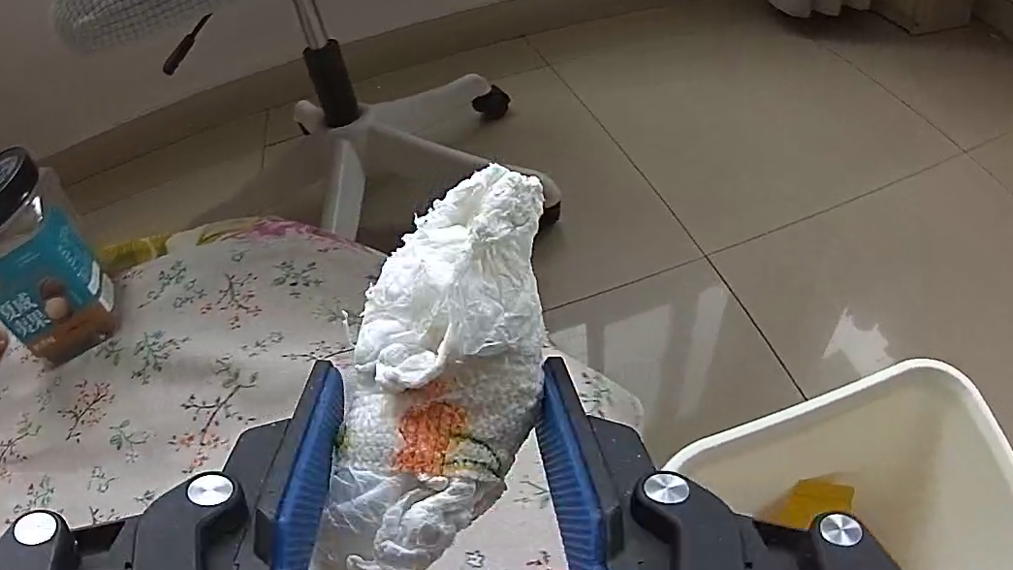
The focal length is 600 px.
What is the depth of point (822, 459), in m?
0.29
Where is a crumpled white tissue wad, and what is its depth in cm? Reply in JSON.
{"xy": [452, 354], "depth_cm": 10.3}
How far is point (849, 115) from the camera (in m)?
0.86
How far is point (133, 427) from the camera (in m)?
0.35
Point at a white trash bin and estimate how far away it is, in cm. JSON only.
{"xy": [927, 470], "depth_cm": 27.1}
